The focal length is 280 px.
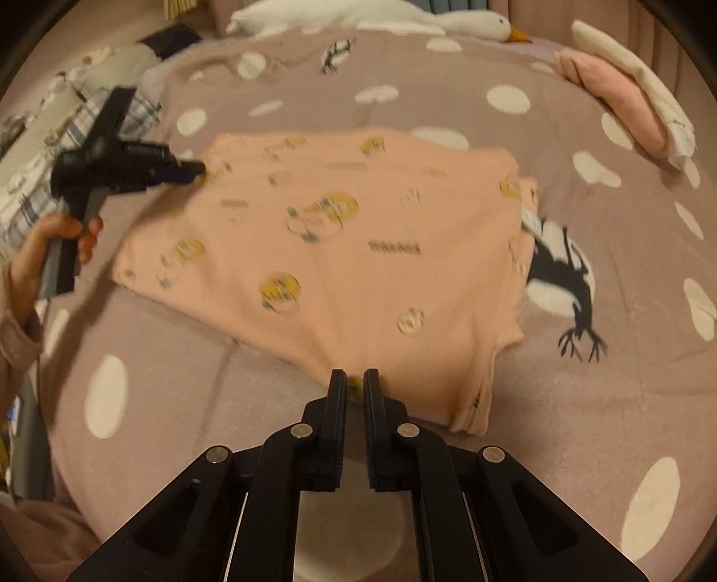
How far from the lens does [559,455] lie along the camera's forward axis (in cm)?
9.3

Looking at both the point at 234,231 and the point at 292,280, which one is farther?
the point at 234,231

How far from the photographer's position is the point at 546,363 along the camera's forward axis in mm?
117

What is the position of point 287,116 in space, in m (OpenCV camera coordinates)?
(-0.105, -0.285, 0.332)

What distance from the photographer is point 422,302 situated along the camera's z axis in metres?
0.137

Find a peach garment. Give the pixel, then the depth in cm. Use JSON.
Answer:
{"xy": [358, 233], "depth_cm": 17.1}

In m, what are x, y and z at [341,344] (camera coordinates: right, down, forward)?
(-0.008, 0.018, 0.135)

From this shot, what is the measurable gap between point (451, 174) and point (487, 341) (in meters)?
0.134

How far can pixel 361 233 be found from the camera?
17.0cm

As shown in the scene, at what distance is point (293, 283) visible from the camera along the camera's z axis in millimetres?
160

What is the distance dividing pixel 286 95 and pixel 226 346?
1.565ft

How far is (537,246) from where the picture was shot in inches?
5.90

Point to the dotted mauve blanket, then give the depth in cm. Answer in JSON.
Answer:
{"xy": [170, 403], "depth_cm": 13.4}

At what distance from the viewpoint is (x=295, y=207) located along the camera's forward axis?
197mm

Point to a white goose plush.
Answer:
(403, 17)

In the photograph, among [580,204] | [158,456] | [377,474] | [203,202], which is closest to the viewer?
[377,474]

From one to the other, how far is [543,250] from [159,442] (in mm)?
270

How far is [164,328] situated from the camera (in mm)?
163

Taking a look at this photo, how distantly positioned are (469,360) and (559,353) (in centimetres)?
5.6

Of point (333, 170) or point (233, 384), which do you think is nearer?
point (233, 384)
